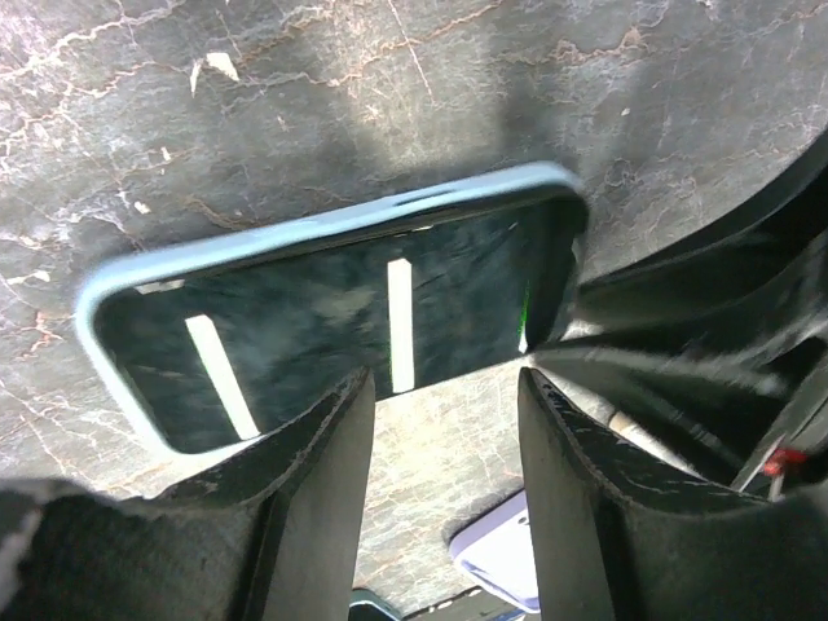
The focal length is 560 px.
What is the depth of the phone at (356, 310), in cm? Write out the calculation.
True size ≈ 16.1 cm
Edges: (97, 371), (581, 259)
Size in pixels = √((581 − 97)² + (371 − 259)²) = 497 px
Depth = focal length × true size / size in pixels = 560 × 16.1 / 497 = 18.1 cm
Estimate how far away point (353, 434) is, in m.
0.11
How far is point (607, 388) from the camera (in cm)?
19.1
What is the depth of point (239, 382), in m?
0.18
